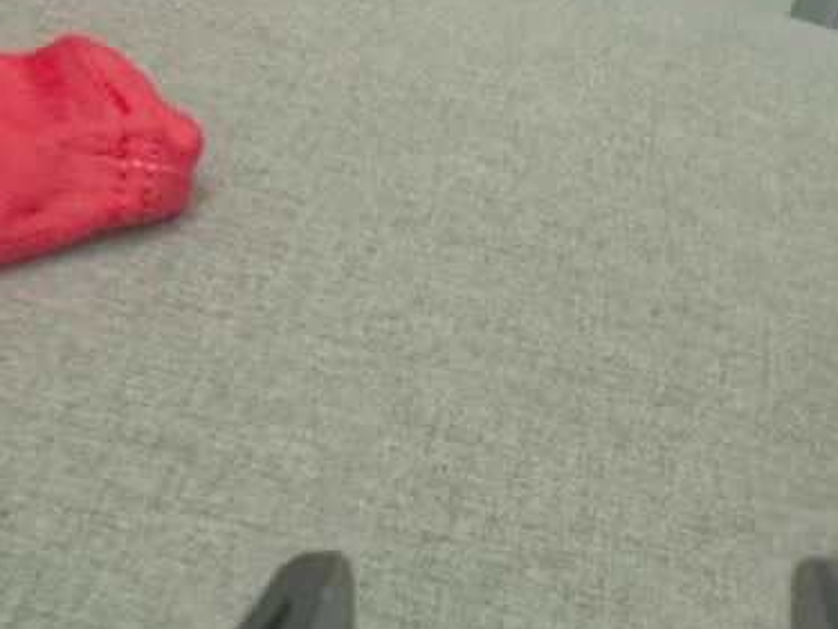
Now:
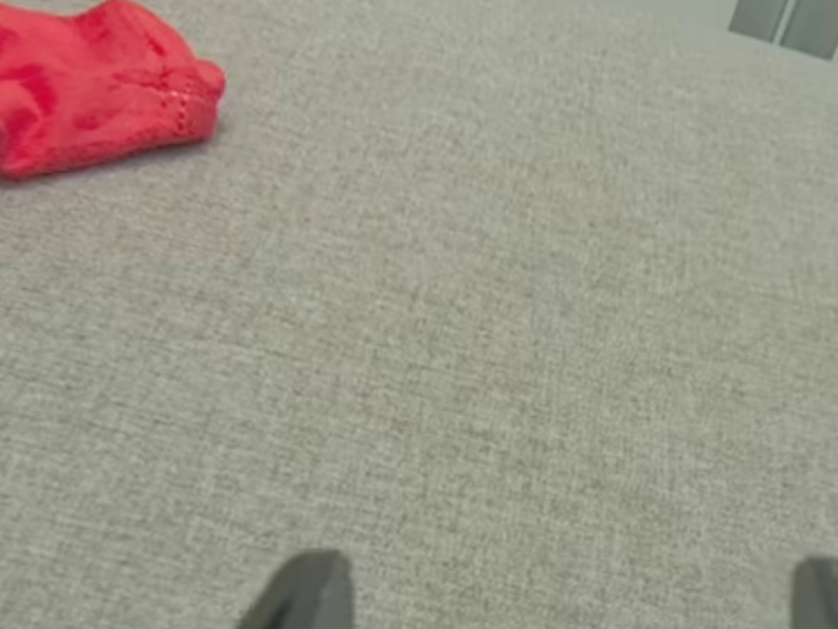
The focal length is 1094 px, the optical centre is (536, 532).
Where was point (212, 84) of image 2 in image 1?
[185, 145]
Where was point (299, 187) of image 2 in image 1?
[294, 276]
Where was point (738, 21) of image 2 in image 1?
out of view
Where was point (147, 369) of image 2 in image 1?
[87, 557]
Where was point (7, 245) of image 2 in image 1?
out of view
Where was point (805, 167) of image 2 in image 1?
out of view
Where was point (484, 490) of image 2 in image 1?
out of view
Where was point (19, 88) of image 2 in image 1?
out of view
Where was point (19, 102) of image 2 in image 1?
out of view
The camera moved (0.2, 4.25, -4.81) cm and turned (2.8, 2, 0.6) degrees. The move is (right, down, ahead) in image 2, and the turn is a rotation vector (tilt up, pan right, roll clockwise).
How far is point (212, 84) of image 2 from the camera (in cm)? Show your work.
In image 1: (185, 145)
Lens distortion: small
Without the rotation = (185, 145) rotated by (-2.8, -2, -0.6) degrees = (145, 204)
Parallax in y = 204 - 84 = 120 px
Pixels from centre = 204 - 532 = -328 px
Depth = (focal length * move down - pixels from centre * move ahead) / parallax = (1094 * 4.25 - (-328) * (-4.81)) / 120 = (4649.5 - 1577.68) / 120 = 3071.82 / 120 = 25.6 cm
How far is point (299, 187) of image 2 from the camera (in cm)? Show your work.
In image 1: (294, 276)
Lens distortion: small
Without the rotation = (294, 276) rotated by (-2.8, -2, -0.6) degrees = (254, 333)
Parallax in y = 333 - 187 = 146 px
Pixels from centre = 333 - 532 = -199 px
Depth = (focal length * move down - pixels from centre * move ahead) / parallax = (1094 * 4.25 - (-199) * (-4.81)) / 146 = (4649.5 - 957.19) / 146 = 3692.31 / 146 = 25.3 cm
